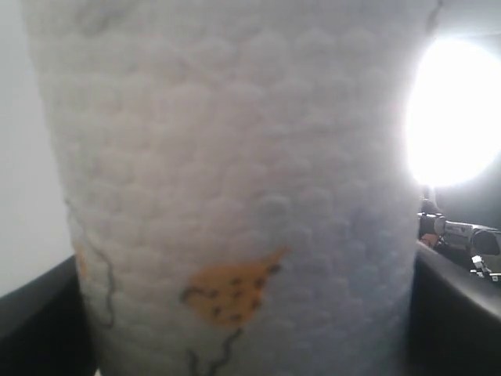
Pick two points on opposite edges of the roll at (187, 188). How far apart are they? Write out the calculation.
Physical span ≈ 6.5 cm
Endpoints: (63, 188), (416, 188)
Apparent span = 416 - 63 = 353 px
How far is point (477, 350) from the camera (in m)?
0.07
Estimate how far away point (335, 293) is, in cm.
6.8
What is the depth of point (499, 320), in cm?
6.3
